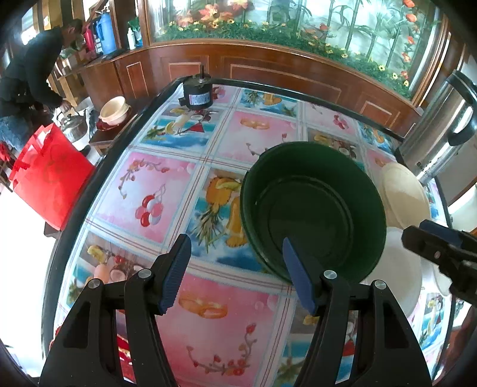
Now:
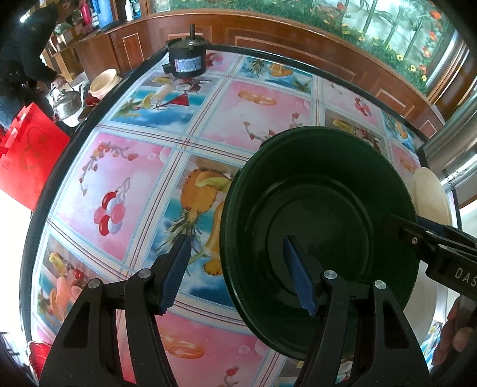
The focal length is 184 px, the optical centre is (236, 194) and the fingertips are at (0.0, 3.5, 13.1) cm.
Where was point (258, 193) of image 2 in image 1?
[259, 190]
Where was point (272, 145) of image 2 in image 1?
[266, 155]
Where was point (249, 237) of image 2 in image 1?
[255, 221]
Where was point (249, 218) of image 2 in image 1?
[254, 208]
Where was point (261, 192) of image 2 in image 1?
[261, 190]
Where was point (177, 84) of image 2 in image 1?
[192, 114]
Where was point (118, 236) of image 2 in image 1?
[158, 226]
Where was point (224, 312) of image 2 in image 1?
[242, 274]
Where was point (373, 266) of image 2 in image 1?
[352, 244]
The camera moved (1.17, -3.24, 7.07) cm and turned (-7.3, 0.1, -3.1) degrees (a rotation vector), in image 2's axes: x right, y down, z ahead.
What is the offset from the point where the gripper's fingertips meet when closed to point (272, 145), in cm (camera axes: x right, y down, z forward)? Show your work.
In image 1: (266, 155)
Lens distortion: too large to triangulate
Estimated depth ≈ 11.9 cm
Right of the camera = (x - centre x) × depth / focal length = (272 - 236) × 11.9 / 184 = 2.3 cm
Down from the camera = (y - centre y) × depth / focal length = (145 - 194) × 11.9 / 184 = -3.2 cm
Offset = (right, down, depth) - fingertips = (2.3, -3.2, 11.9) - (0.0, 3.5, 13.1) = (2.3, -6.7, -1.2) cm
Between the fingers? no
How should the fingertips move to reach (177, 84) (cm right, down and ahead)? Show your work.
In image 1: (192, 114)
Lens distortion: too large to triangulate
Estimated depth ≈ 23.0 cm
Right of the camera ≈ -8.8 cm
Down from the camera ≈ -16.6 cm
Offset = (right, down, depth) - fingertips = (-8.8, -16.6, 23.0) - (0.0, 3.5, 13.1) = (-8.8, -20.1, 9.9) cm
Between the fingers? no
